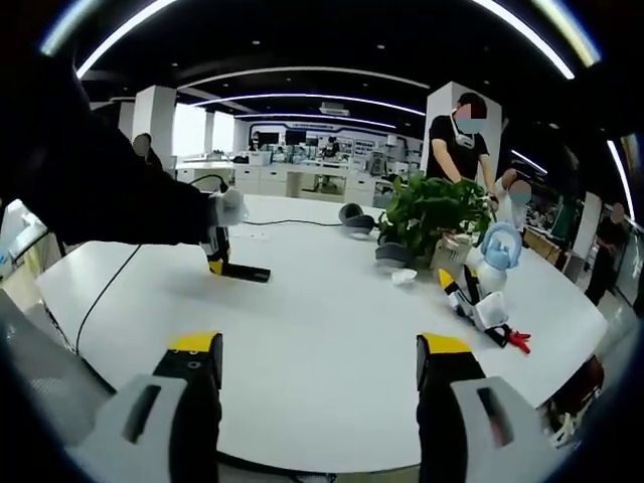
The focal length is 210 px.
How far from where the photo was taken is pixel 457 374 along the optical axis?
0.06 metres

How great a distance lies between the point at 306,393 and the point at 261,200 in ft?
3.22

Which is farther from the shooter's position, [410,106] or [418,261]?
[410,106]

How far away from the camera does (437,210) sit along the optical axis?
0.49 m

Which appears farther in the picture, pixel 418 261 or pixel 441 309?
pixel 418 261

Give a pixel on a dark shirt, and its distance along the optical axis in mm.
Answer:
[443, 129], 1029 mm

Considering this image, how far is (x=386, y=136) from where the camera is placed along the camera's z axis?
442.5 centimetres

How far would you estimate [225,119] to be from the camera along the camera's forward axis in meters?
4.29

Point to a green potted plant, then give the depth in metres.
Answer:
(428, 216), 0.495 metres

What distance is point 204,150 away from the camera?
13.500 feet

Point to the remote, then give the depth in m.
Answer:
(245,272), 0.455 m

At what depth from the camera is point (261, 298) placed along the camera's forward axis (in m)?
0.40

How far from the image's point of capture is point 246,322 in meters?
0.34

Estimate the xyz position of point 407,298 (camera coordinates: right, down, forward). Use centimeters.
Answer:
(19.3, 12.4, 44.0)

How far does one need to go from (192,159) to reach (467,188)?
4823 mm

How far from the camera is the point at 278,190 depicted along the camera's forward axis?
2.56 meters

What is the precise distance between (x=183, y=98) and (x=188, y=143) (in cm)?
107.2

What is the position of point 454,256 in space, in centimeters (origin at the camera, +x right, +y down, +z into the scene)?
(33.9, 3.3, 46.4)

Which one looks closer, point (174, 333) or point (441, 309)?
point (174, 333)

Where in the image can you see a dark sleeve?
(101, 201)

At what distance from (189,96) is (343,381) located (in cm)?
513.2
